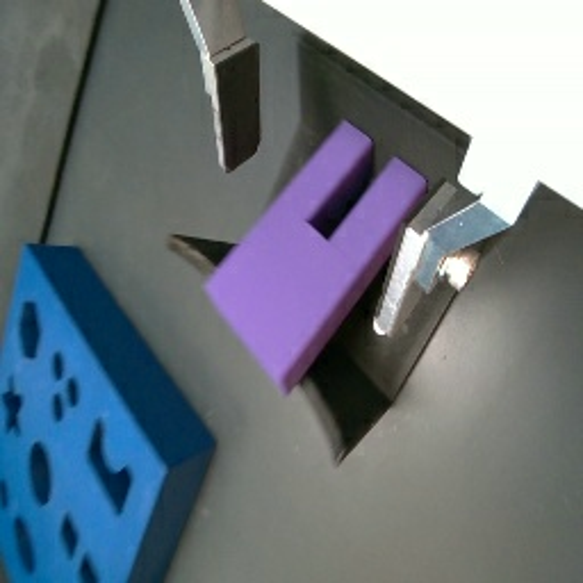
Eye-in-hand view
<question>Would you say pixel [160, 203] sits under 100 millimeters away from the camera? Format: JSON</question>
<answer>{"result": false}</answer>
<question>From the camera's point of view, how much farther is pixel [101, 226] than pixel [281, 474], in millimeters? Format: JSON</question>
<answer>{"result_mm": 105}</answer>
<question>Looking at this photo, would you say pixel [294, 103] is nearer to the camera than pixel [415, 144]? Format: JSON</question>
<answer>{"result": false}</answer>
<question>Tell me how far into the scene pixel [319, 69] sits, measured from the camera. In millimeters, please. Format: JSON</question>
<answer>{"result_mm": 188}</answer>
